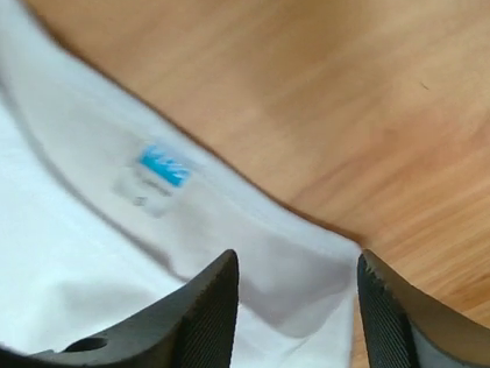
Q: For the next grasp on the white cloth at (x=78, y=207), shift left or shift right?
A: Left
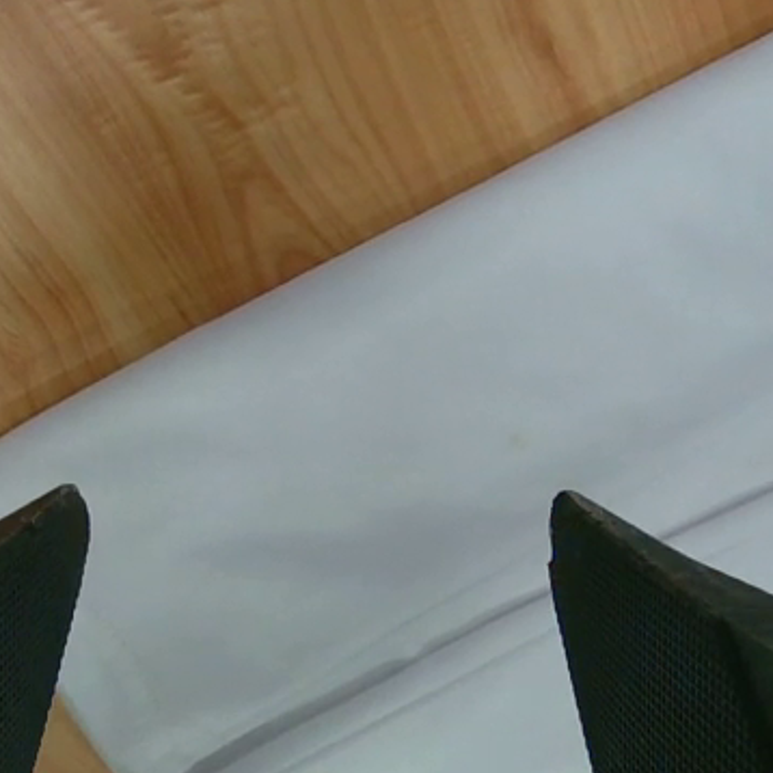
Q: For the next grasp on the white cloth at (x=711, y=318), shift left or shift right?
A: Right
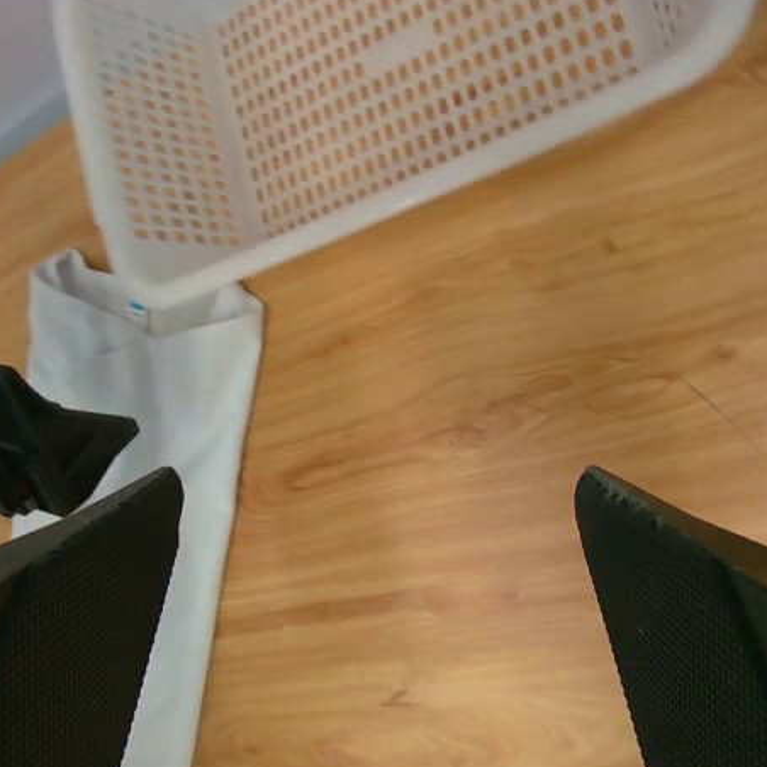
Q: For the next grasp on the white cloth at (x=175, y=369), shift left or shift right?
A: Left
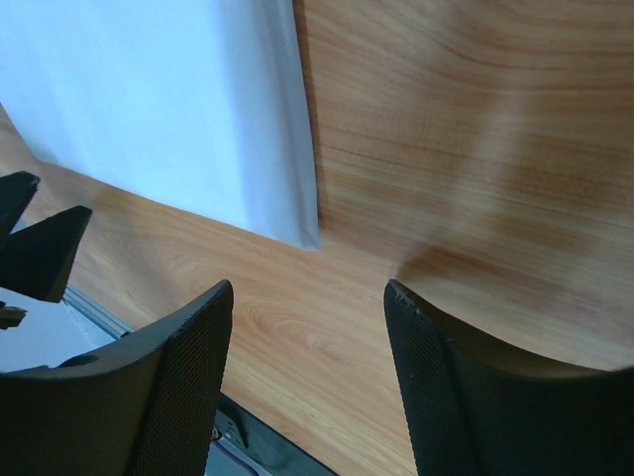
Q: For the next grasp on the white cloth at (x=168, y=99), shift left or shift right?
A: Left
